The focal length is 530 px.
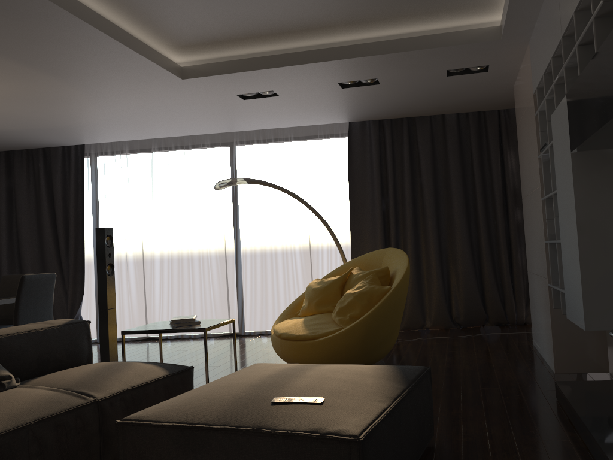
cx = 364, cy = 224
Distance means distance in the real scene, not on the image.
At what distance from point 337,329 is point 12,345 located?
2.07m

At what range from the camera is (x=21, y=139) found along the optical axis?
604 cm

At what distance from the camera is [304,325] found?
4.28 m

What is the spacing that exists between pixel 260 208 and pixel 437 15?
3.67 meters

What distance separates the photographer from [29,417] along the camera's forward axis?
7.08ft

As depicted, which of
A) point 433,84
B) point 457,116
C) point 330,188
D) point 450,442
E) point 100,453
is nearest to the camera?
point 100,453

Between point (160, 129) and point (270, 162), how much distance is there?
1363 mm

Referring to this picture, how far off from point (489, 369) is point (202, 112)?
3.71 meters

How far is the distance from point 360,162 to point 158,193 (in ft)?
8.90

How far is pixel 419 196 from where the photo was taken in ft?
20.7

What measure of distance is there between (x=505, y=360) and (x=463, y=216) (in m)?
2.09

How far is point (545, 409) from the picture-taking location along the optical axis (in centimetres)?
309

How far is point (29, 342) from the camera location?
296 cm

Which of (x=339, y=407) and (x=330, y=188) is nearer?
(x=339, y=407)

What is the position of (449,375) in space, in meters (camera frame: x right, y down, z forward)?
(0.65, 1.16, 4.05)

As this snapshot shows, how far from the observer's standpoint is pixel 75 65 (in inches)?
155

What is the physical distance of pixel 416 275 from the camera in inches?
245

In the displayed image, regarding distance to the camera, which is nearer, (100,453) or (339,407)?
(339,407)

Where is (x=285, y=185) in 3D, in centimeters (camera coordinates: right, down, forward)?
(-101, -50, 673)

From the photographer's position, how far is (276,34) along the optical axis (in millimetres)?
4044

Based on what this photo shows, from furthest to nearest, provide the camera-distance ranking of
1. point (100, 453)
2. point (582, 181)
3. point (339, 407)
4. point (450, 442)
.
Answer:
point (582, 181) → point (450, 442) → point (100, 453) → point (339, 407)

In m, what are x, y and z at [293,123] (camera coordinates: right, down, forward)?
(-0.82, -1.17, 6.05)

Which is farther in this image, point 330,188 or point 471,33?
point 330,188
